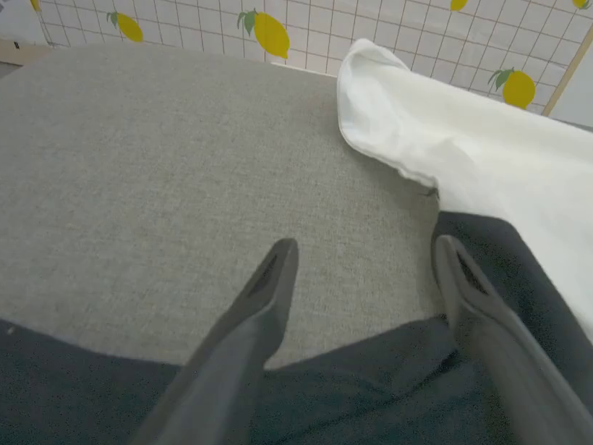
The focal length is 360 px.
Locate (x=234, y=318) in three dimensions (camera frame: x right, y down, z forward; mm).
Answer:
(-14, 22, 83)

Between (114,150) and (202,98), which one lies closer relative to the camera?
(114,150)

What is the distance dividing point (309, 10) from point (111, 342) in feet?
2.564

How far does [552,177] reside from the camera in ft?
0.725

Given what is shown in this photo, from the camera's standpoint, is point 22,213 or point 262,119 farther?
point 262,119

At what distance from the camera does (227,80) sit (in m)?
0.316

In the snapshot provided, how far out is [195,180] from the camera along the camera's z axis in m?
0.220

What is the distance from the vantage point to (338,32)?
763 mm

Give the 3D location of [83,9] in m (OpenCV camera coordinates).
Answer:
(-0.478, -0.482, 0.860)

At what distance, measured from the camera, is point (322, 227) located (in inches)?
7.68

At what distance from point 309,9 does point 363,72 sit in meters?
0.603

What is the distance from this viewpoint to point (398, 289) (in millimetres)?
169

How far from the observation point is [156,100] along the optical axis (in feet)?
0.937

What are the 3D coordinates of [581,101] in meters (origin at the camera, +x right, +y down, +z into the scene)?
(0.797, -0.344, 0.873)

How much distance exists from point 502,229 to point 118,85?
30.0 cm

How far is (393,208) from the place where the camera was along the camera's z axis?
8.15 inches

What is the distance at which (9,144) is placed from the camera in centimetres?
24.6

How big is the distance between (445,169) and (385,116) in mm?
75

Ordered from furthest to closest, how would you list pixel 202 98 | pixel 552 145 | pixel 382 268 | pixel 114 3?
pixel 114 3 → pixel 202 98 → pixel 552 145 → pixel 382 268

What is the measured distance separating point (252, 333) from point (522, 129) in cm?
25.0

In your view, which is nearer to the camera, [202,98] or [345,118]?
[345,118]

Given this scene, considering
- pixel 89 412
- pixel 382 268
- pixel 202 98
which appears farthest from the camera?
pixel 202 98

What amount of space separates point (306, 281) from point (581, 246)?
6.48 inches
